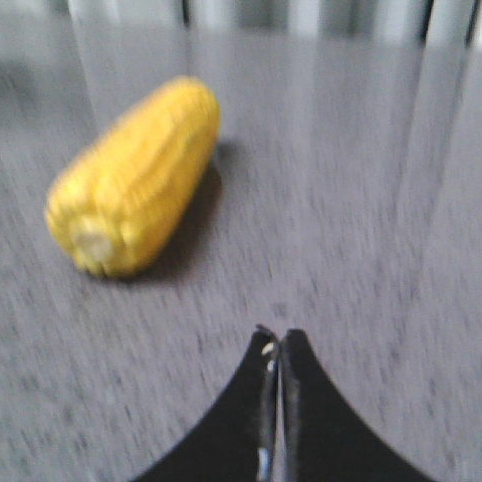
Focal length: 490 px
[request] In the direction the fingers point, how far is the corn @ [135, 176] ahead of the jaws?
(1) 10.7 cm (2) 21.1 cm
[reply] 1
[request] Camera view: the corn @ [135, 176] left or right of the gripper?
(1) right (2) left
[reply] 2
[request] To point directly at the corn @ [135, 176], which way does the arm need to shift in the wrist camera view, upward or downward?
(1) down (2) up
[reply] 2
